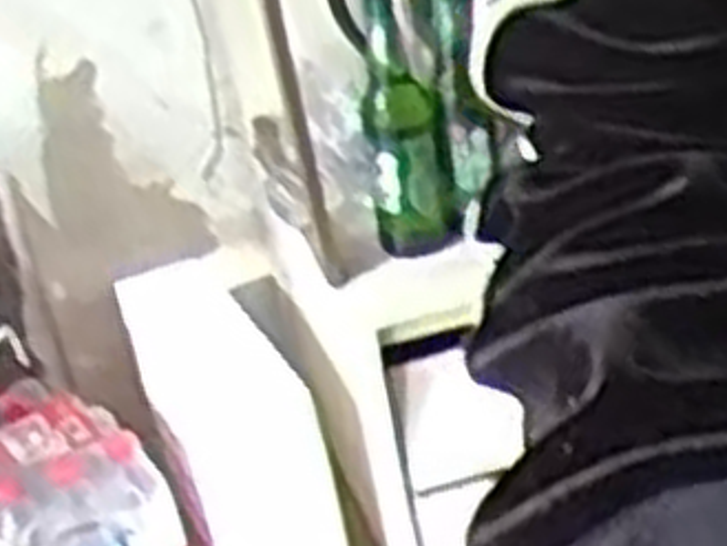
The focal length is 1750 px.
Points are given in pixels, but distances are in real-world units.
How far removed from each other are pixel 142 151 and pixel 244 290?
0.20 m

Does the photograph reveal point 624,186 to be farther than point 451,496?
No

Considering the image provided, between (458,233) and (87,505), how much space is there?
440mm

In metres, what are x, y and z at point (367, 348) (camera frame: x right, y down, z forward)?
(0.004, 0.066, 1.559)

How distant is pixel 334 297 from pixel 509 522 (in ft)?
4.31

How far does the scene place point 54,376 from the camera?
1722 millimetres

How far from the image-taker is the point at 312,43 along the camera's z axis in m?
1.49

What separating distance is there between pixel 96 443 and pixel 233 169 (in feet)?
0.98

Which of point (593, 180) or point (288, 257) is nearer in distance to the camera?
point (593, 180)

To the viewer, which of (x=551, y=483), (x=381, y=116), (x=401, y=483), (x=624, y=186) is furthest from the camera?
(x=401, y=483)

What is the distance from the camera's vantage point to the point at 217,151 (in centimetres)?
172.6

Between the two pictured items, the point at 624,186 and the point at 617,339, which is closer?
the point at 617,339

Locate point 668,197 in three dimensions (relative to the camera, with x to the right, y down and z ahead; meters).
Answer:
(0.051, -0.013, 0.293)

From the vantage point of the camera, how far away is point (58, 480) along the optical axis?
65.46 inches

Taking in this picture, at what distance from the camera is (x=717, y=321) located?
27.3 cm

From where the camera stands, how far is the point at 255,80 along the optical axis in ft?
5.20

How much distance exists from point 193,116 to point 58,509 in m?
0.39

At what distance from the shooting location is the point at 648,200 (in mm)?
295

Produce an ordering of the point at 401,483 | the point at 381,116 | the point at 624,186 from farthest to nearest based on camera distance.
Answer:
the point at 401,483 > the point at 381,116 > the point at 624,186

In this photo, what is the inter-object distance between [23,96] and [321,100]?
0.25 metres

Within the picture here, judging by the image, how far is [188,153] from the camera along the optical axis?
1.71 metres

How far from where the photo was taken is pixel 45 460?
5.439 feet

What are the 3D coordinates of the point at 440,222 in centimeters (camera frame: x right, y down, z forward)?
(6.9, -4.5, 156.3)
